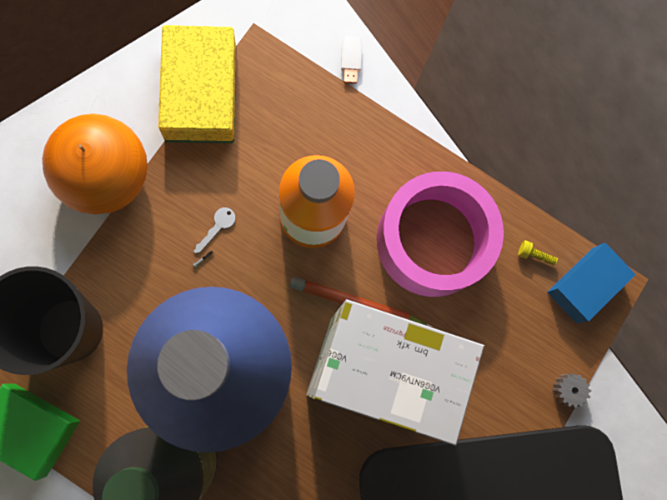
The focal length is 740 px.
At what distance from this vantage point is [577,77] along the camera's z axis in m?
1.040

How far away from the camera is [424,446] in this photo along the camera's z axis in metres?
0.615

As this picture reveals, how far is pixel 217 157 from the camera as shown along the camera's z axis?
25.83 inches

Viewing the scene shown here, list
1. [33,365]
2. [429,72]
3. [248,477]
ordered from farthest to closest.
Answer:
[429,72] > [248,477] > [33,365]

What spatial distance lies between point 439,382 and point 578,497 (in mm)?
228

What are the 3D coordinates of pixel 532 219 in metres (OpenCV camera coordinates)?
(0.180, -0.028, 0.666)

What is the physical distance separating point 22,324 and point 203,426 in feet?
0.948

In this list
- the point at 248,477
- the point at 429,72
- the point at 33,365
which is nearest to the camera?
the point at 33,365

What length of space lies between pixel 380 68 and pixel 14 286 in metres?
0.368

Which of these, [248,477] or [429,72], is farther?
[429,72]

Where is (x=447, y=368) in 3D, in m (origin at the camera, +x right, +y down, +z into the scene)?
(0.074, 0.077, 0.480)

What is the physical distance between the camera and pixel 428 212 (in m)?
0.661

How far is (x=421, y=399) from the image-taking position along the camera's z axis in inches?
18.71

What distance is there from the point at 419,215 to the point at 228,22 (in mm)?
251

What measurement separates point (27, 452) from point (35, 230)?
0.611 feet

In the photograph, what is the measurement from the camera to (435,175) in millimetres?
617

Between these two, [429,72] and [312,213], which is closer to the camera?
[312,213]

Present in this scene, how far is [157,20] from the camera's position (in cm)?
112.5

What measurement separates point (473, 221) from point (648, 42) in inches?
15.89

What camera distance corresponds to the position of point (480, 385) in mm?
636

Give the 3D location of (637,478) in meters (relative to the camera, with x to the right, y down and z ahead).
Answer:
(0.261, 0.197, 0.633)

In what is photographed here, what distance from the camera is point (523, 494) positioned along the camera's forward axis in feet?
2.010

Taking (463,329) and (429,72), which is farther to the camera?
(429,72)
